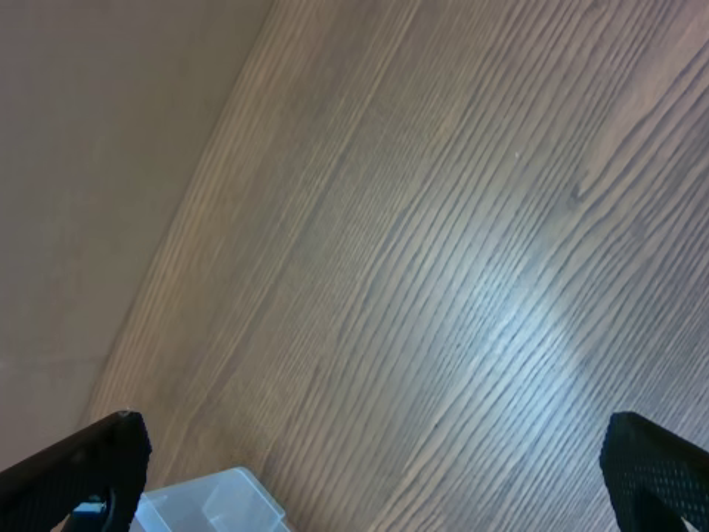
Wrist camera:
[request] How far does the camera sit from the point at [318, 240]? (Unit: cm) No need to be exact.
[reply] About 47 cm.
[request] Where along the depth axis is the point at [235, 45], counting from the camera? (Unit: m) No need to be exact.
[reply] Depth: 0.51 m.
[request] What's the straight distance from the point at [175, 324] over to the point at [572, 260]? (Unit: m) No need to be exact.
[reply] Straight line: 0.42 m.
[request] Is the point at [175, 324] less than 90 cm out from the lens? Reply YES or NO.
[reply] YES.
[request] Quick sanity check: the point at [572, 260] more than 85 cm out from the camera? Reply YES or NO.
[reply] NO.
